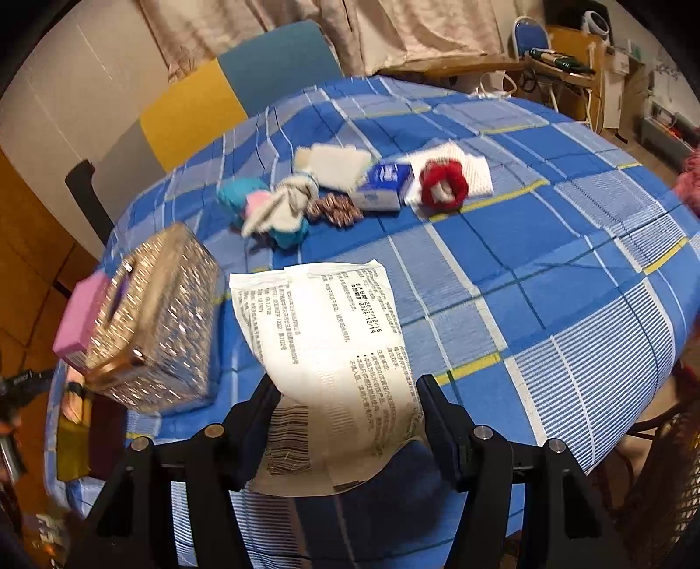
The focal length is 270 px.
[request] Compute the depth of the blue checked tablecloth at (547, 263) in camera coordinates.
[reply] 17.9 cm
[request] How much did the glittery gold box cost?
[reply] I can't tell its price from the photo.
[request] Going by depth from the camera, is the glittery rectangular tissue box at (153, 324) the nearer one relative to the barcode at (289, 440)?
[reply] no
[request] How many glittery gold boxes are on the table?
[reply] Just one.
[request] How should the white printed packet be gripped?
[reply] Gently, without squeezing or tearing it.
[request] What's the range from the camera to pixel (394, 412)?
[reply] 9.6 cm
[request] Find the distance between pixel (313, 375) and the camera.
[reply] 9.3 cm
